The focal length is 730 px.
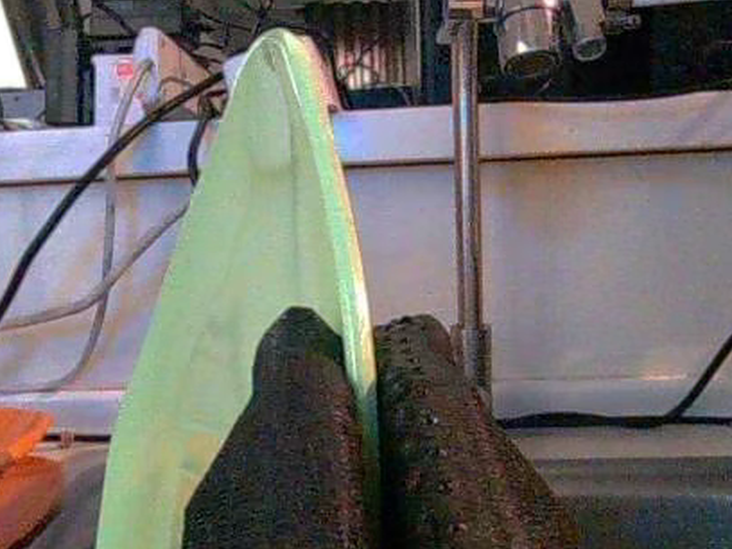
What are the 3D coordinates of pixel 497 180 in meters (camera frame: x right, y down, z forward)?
(0.090, -0.065, 0.507)

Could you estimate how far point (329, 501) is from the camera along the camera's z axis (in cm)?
6.3

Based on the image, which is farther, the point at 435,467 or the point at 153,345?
the point at 153,345

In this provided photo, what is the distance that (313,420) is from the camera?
0.232 feet

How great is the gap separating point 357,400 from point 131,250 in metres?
0.41

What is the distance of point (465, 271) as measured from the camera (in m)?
0.46

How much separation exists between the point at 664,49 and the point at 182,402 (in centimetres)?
45.2

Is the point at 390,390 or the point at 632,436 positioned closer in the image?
the point at 390,390

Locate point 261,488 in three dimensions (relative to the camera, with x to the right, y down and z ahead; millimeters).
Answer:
(-9, 19, 64)

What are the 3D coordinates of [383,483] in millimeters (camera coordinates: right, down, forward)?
(2, 21, 74)

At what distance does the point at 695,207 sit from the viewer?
1.669ft

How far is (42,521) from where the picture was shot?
38.8 centimetres

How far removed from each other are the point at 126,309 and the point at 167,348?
0.31 metres

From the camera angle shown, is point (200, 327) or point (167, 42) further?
point (167, 42)

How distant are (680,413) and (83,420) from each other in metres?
0.42

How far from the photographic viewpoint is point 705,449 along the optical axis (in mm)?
477

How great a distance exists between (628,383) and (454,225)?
0.586ft

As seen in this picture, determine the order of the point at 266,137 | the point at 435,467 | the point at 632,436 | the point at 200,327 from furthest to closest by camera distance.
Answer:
the point at 632,436 > the point at 200,327 > the point at 266,137 > the point at 435,467

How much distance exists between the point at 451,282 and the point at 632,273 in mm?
127

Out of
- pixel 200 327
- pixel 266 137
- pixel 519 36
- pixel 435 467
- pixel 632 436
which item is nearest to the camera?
pixel 435 467

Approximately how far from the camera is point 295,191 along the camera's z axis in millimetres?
156

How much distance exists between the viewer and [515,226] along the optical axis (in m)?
0.51

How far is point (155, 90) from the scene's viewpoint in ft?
1.61
